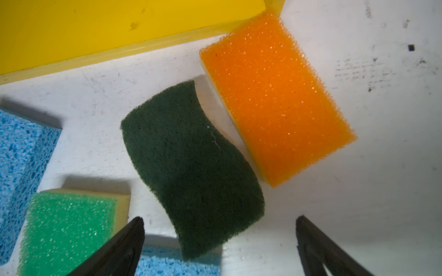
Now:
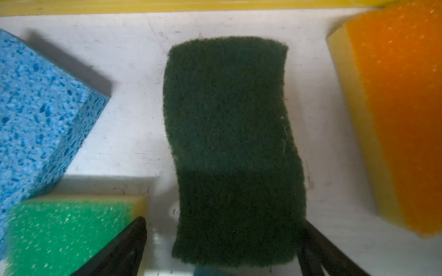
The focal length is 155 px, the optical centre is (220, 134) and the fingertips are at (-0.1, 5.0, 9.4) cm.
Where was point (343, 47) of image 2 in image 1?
[205, 70]
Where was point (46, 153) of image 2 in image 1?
[16, 178]
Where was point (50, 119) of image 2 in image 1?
[17, 153]
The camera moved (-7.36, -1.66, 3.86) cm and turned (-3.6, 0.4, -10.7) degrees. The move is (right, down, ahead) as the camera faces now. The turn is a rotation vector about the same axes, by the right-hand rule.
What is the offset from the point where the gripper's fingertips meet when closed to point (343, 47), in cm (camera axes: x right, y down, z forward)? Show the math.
Match in image 1: (205, 70)
Lens distortion: small
Corrected for the turn = (205, 70) rotated by (3.6, -0.4, 10.7) degrees = (217, 56)
Shift in x = 217 − 343 = -126 px
Pixels from centre = 217 − 220 = -3 px
Depth = (focal length × move right − pixels from centre × move ahead) / shift = (155 × (-7.36) − (-3) × 3.86) / (-126) = (-1140.8 − (-11.58)) / (-126) = -1129.22 / (-126) = 9.0 cm
Right of the camera ≈ 7.2 cm
Down from the camera ≈ -4.8 cm
From the fingertips = (right, down, depth) − fingertips = (7.2, -4.8, 9.0) − (-0.1, 5.0, 9.4) = (7.3, -9.8, -0.4) cm
Between the fingers? no
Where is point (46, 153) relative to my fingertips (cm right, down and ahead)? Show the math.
Match in image 1: (16, 178)
Lens distortion: small
Corrected for the turn = (16, 178) rotated by (3.6, -0.4, 10.7) degrees = (11, 130)
Shift in x = 11 − 46 = -35 px
Pixels from centre = 11 − 220 = -209 px
Depth = (focal length × move right − pixels from centre × move ahead) / shift = (155 × (-7.36) − (-209) × 3.86) / (-35) = (-1140.8 − (-806.74)) / (-35) = -334.06 / (-35) = 9.5 cm
Right of the camera = (x − centre x) × depth / focal length = (46 − 220) × 9.5 / 155 = -10.7 cm
Down from the camera = (y − centre y) × depth / focal length = (153 − 134) × 9.5 / 155 = 1.2 cm
From the fingertips = (right, down, depth) − fingertips = (-10.7, 1.2, 9.5) − (-0.1, 5.0, 9.4) = (-10.6, -3.8, 0.1) cm
Between the fingers? no
